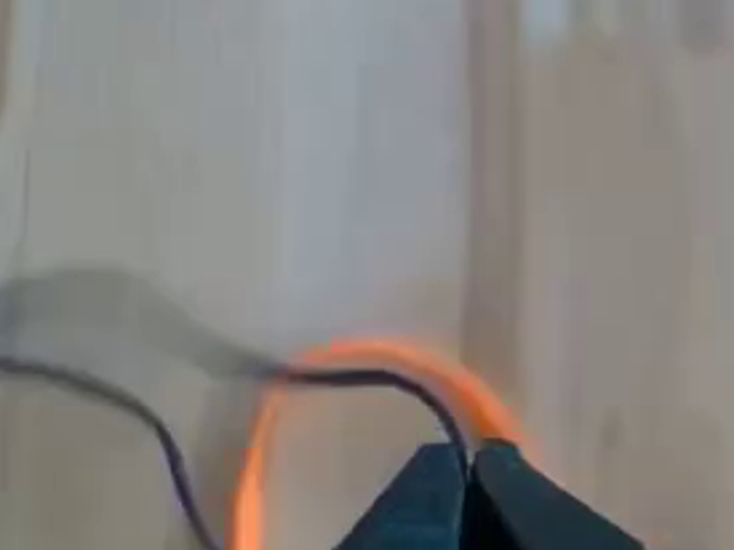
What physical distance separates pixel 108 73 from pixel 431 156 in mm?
60

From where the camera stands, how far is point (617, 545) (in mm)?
74

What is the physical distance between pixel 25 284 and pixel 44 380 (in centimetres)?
1.7

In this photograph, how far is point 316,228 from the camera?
0.15m

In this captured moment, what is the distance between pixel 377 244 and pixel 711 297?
0.06m

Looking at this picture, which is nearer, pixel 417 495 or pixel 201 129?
pixel 417 495

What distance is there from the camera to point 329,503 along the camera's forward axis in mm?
142

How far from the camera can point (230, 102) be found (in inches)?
6.23

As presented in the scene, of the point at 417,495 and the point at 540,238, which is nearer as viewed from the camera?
the point at 417,495

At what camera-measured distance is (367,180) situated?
0.15 m

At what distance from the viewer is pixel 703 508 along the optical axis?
0.467 ft

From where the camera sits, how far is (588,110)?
15.8cm

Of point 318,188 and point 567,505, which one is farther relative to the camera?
point 318,188

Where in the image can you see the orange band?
[270,479]

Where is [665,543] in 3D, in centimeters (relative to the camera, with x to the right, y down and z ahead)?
(5.0, 4.5, 14.1)

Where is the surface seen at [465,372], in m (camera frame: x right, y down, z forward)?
(0.017, 0.017, 0.147)

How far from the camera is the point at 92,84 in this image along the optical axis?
0.522ft

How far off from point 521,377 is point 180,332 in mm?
59
